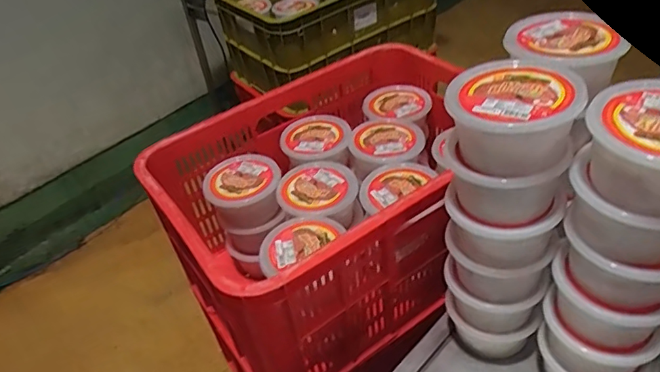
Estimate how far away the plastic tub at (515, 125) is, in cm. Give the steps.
Endpoints: (444, 100), (588, 100)
Physical span ≈ 13.5 cm
Span in pixels = 588 - 444 = 144 px
Focal length ≈ 510 px
Depth = focal length × physical span / span in pixels = 510 × 13.5 / 144 = 47.8 cm
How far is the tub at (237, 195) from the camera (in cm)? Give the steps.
Endpoints: (202, 183), (278, 183)
Physical span ≈ 12.0 cm
Span in pixels = 278 - 202 = 76 px
Depth = focal length × physical span / span in pixels = 510 × 12.0 / 76 = 80.5 cm
